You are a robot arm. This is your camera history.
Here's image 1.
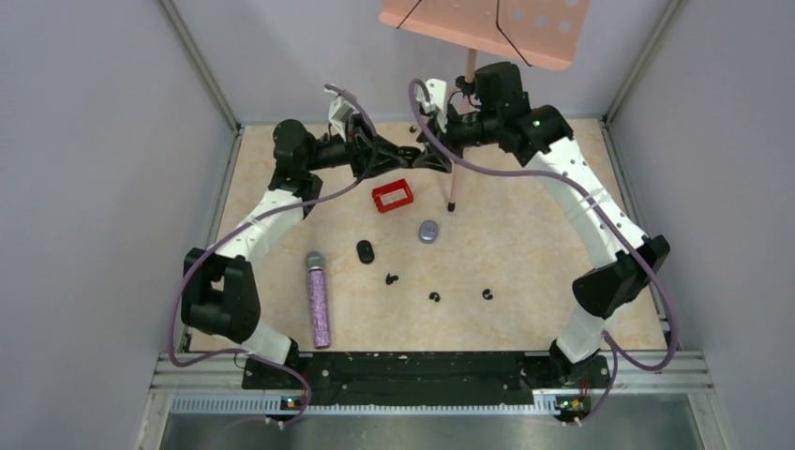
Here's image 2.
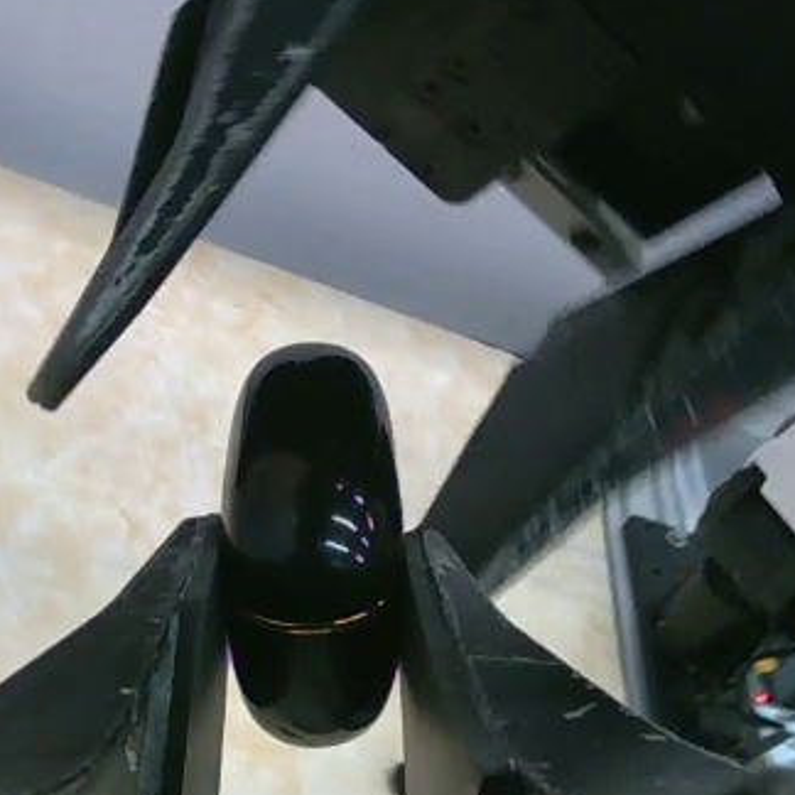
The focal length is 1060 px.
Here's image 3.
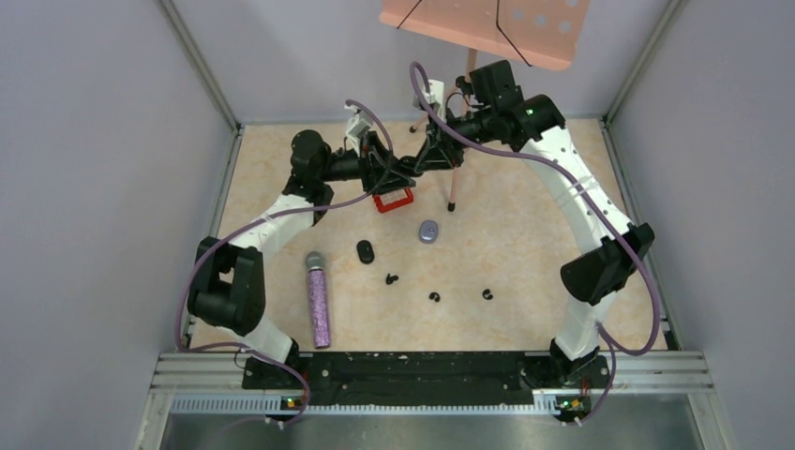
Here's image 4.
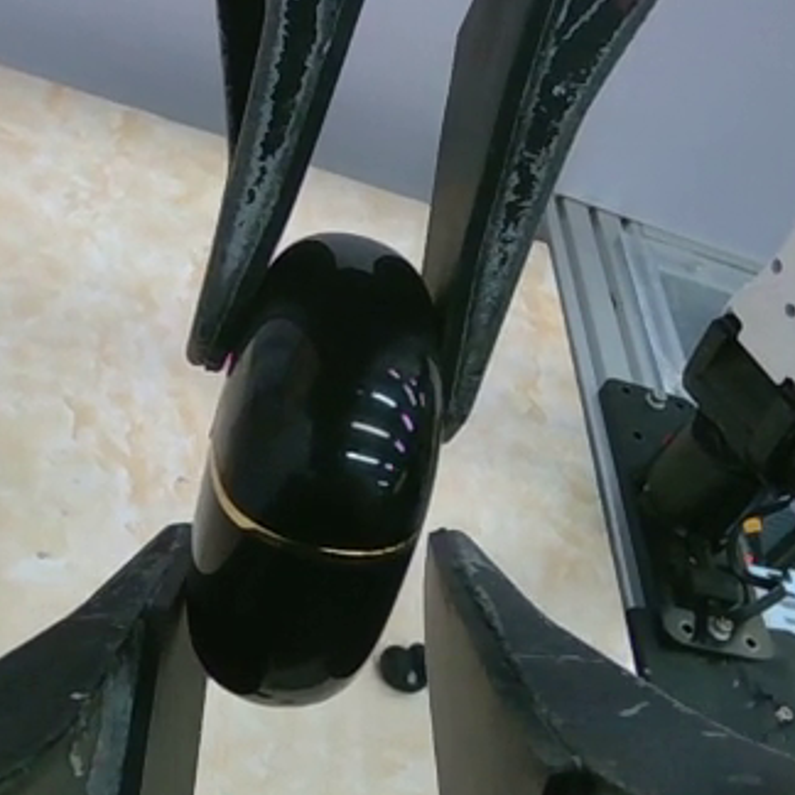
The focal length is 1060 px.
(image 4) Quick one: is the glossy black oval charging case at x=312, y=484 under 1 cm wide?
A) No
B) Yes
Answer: A
